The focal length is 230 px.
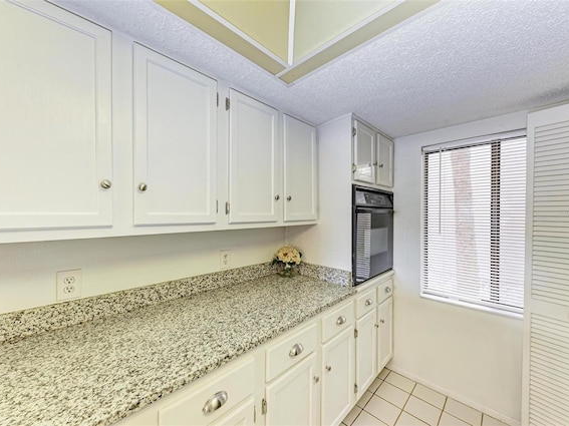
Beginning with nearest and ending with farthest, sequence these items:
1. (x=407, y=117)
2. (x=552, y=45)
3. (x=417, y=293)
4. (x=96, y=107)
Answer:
1. (x=96, y=107)
2. (x=552, y=45)
3. (x=407, y=117)
4. (x=417, y=293)

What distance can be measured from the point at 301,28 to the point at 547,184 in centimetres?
158

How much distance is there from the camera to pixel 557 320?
1327 millimetres

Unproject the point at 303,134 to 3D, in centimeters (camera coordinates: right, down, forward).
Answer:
(13, -58, 172)

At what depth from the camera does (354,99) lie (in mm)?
1436

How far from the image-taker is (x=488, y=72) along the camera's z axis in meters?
1.17

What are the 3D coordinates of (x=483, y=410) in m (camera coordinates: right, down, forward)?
(1.43, 1.44, 1.76)

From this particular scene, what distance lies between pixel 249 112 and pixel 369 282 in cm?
148

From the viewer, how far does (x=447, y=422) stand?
1.66m

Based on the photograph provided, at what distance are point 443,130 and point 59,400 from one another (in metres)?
2.57

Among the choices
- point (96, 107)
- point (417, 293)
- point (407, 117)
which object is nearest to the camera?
point (96, 107)

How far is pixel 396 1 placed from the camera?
791mm

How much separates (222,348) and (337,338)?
0.85 metres

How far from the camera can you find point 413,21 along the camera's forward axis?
34.0 inches

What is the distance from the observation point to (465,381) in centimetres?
184

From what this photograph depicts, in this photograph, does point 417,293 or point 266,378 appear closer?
point 266,378

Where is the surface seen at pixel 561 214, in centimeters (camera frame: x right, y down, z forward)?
(149, 1, 133)

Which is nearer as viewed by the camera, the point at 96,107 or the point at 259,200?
the point at 96,107

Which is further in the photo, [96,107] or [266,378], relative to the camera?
[266,378]

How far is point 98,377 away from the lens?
0.67 metres

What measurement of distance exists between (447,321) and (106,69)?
8.71 ft

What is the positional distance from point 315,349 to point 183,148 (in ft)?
4.10

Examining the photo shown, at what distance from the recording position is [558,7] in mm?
819
